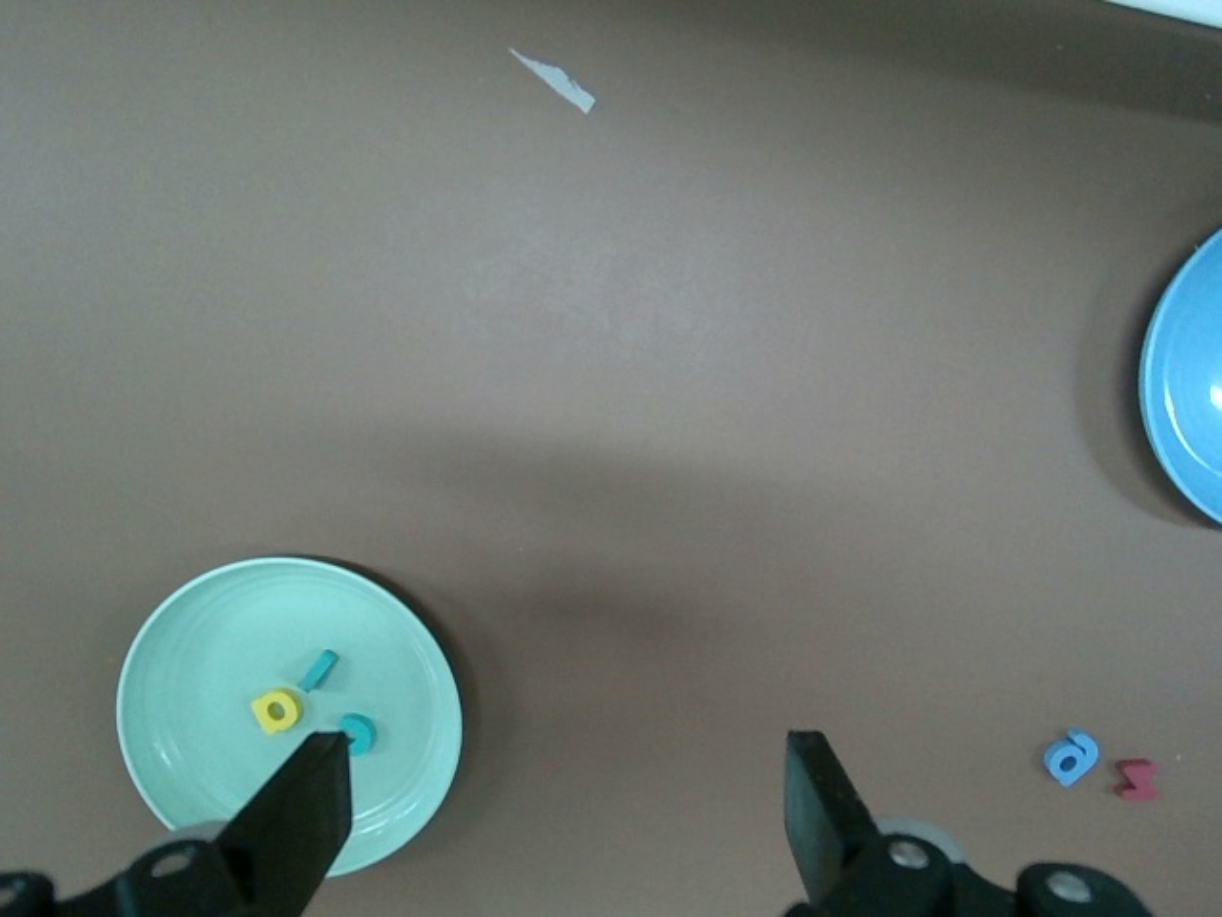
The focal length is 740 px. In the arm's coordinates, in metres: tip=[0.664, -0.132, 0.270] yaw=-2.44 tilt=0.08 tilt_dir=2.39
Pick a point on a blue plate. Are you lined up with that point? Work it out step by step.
Blue plate: at (1180, 354)
Where the gripper would land: (595, 495)
Error right in the picture ≈ 0.338 m
Error up in the picture ≈ 0.078 m
Picture right, in the arm's axes = (cos(yaw), sin(yaw)) = (cos(-2.44), sin(-2.44)) = (-0.764, -0.645)
Picture up, in the arm's axes = (-sin(yaw), cos(yaw)) = (0.645, -0.764)
Move = error right × picture right + error up × picture up = 0.338 × (-0.764, -0.645) + 0.078 × (0.645, -0.764) = (-0.208, -0.278) m
New position = tip + move = (0.664, -0.132) + (-0.208, -0.278) = (0.456, -0.410) m
Distance to move = √((-0.208)² + (-0.278)²) = 0.347 m
Lined up (within 0.02 m)? 0.347 ≥ 0.02, so no
